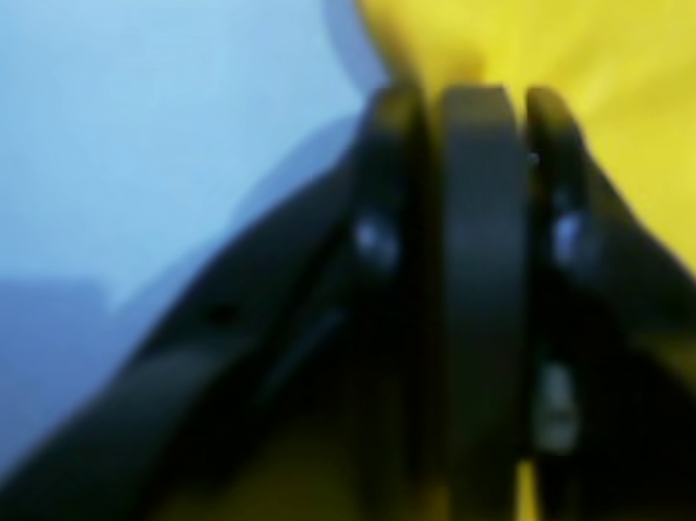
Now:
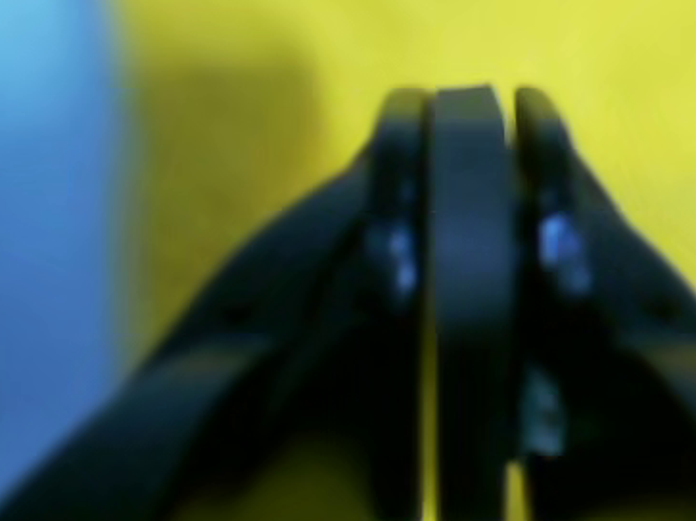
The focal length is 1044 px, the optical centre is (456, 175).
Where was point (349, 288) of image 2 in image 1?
on the gripper
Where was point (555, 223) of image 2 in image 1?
on the gripper
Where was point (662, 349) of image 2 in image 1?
on the gripper
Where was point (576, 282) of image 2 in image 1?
on the gripper
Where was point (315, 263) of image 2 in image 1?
on the gripper
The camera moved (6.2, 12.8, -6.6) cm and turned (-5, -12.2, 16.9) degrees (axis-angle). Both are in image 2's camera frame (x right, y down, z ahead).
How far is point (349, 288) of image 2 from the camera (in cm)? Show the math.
Same point in image 1: it moves with the camera, so can't triangulate
Depth by eye ≈ 9.1 cm
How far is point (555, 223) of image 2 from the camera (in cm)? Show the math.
Same point in image 1: it moves with the camera, so can't triangulate
Depth by eye ≈ 9.5 cm
